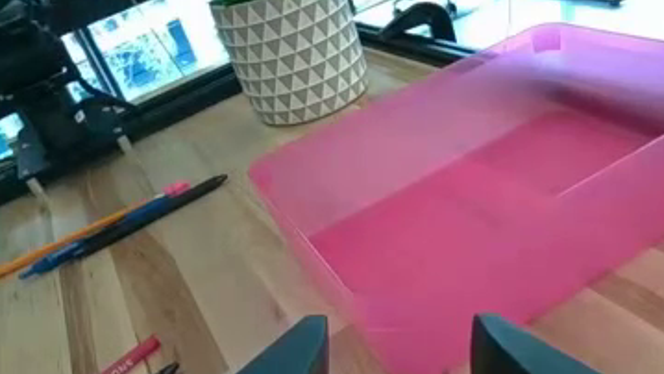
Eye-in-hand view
The camera is separated from pixel x=461, y=310 by 10.6 inches.
The depth at pixel x=444, y=210 is 16.2 inches.
Of the two, pixel x=97, y=321 and pixel x=544, y=280, the one nearest the camera is pixel x=544, y=280.
